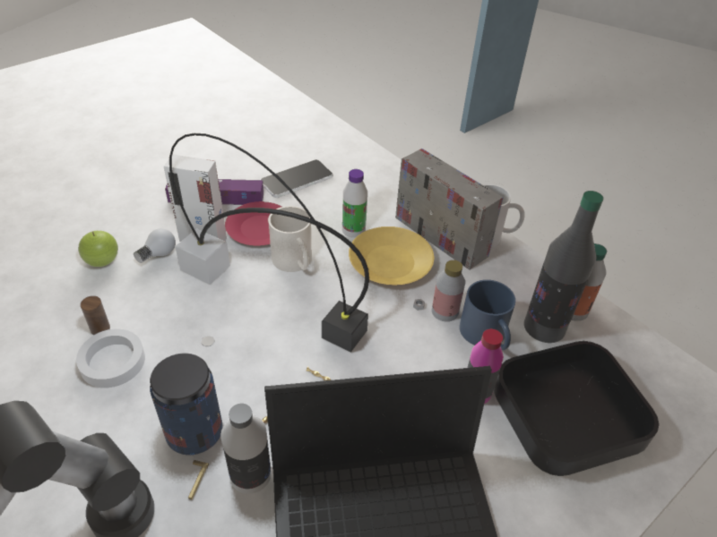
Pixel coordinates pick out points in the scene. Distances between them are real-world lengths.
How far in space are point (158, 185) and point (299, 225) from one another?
1.264ft

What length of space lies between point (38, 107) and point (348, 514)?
4.381ft

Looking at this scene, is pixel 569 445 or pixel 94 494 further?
pixel 569 445

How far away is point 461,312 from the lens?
117.8 cm

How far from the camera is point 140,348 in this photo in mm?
1061

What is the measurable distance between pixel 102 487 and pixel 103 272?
22.00 inches

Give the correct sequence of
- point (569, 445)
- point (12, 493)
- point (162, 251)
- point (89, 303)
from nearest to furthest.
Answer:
point (12, 493)
point (569, 445)
point (89, 303)
point (162, 251)

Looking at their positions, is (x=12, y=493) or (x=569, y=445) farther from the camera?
(x=569, y=445)

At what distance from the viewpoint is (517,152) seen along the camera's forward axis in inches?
109.33

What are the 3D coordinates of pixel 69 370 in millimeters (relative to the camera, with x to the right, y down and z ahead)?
(-480, 170, 1053)

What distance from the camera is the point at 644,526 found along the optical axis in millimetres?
900

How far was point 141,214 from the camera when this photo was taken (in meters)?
1.34

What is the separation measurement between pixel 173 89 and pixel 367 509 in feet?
4.21

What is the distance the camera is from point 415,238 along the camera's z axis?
1.29m

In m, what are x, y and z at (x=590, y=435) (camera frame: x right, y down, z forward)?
(0.365, 0.263, 0.999)

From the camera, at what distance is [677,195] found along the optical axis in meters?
2.60

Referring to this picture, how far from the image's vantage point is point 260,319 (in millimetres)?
1149
